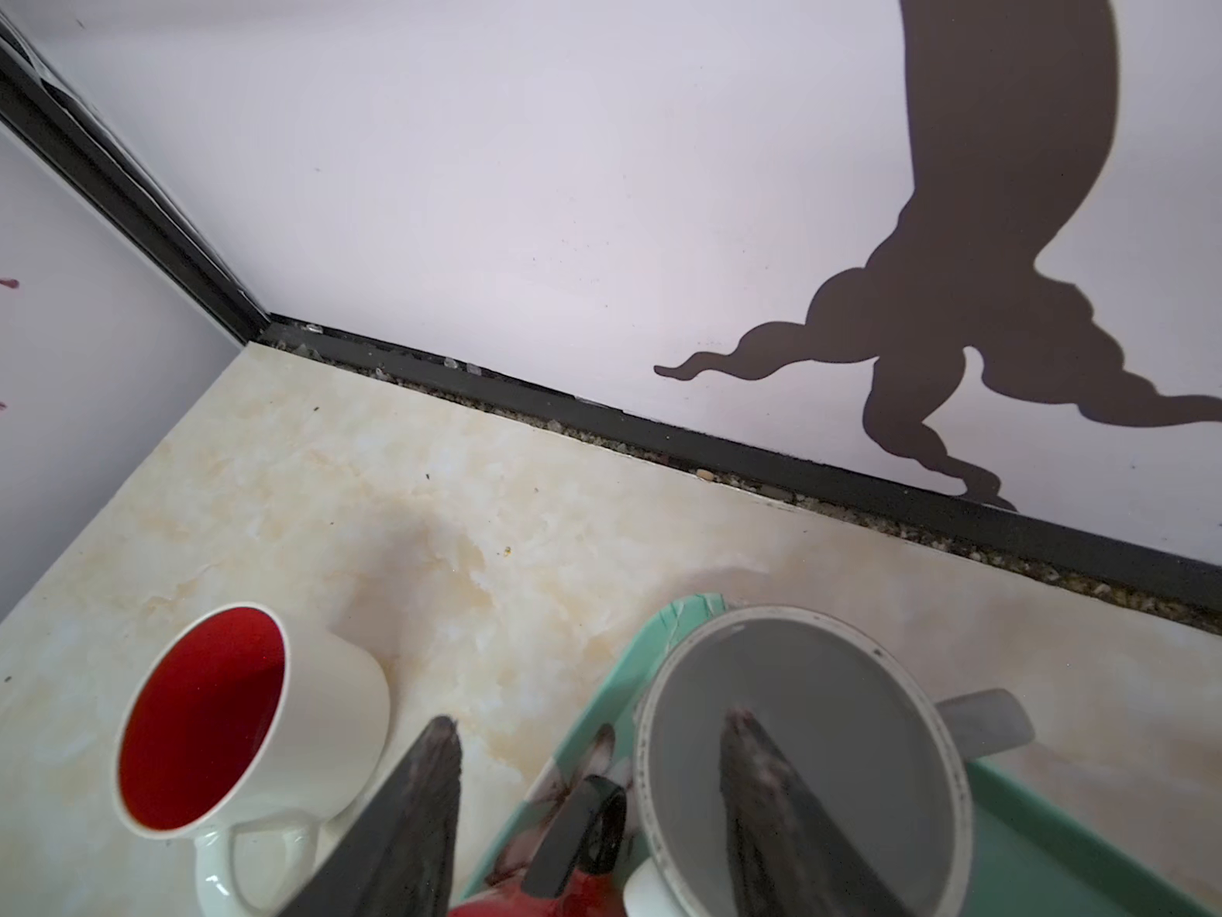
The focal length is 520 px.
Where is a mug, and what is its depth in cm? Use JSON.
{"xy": [242, 695], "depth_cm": 26.3}
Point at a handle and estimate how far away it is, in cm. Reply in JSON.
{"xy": [217, 870], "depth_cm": 20.3}
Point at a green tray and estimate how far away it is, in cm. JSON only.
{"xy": [1049, 880], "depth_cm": 18.5}
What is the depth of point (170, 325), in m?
0.499
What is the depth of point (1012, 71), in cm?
15.7
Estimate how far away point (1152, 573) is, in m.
0.237
